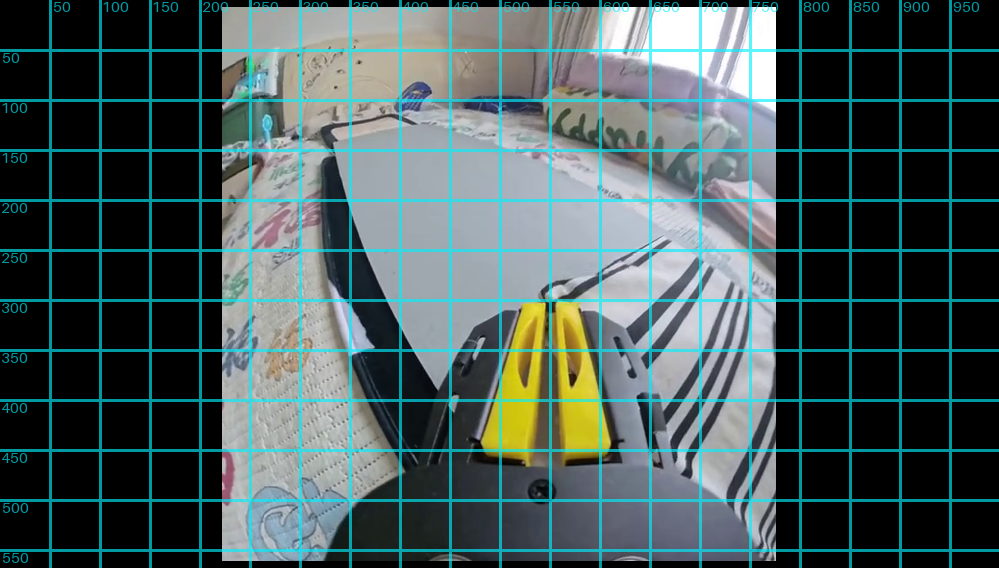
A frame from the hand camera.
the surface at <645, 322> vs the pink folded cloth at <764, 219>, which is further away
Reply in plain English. For the surface at <645, 322> versus the pink folded cloth at <764, 219>, the deeper object is the pink folded cloth at <764, 219>.
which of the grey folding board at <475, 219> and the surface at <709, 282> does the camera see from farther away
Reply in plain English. Of the grey folding board at <475, 219> and the surface at <709, 282>, the camera is farther from the grey folding board at <475, 219>.
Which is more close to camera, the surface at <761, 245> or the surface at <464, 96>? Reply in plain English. Looking at the surface at <761, 245> and the surface at <464, 96>, the camera sits closer to the surface at <761, 245>.
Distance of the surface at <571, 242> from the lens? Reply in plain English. In this image, the depth of the surface at <571, 242> is roughly 359 millimeters.
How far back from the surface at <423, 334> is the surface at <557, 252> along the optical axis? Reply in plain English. The front-to-back separation from the surface at <423, 334> back to the surface at <557, 252> is 105 millimeters.
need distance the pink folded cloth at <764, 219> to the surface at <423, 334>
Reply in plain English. The direct distance between the pink folded cloth at <764, 219> and the surface at <423, 334> works out to 943 millimeters.
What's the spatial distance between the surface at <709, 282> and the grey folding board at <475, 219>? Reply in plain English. The distance of the surface at <709, 282> from the grey folding board at <475, 219> is about 370 millimeters.
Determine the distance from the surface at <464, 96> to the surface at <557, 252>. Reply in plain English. A string stretched from the surface at <464, 96> to the surface at <557, 252> would measure 2206 millimeters.
